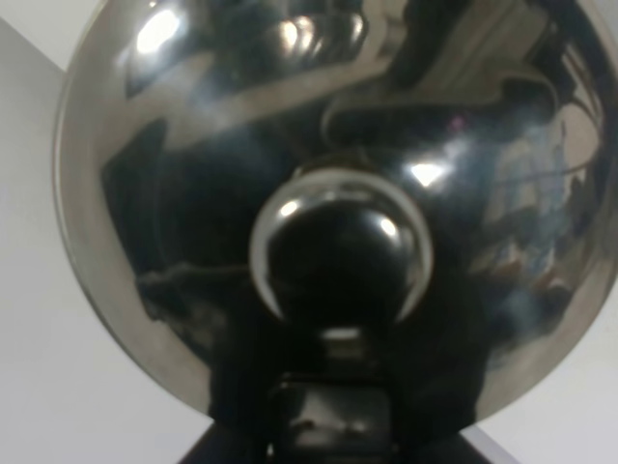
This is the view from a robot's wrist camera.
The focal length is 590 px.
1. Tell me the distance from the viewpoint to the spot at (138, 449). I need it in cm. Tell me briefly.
Maybe 51.7cm.
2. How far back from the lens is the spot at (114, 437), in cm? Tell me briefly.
About 51.7cm from the camera.
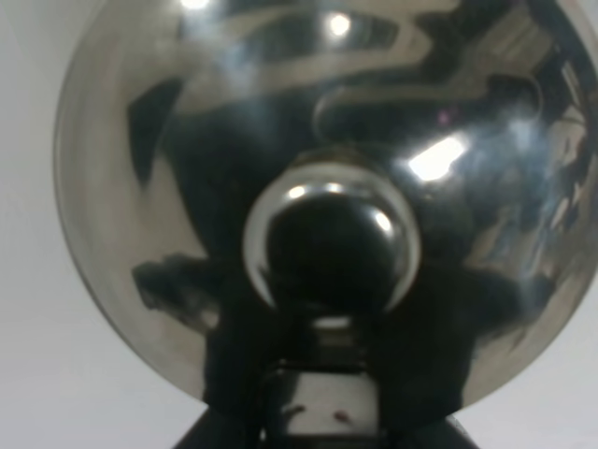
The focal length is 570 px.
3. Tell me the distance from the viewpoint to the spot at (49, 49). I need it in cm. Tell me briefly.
Maybe 26.5cm.
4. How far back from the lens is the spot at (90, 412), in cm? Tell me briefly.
About 28.8cm from the camera.
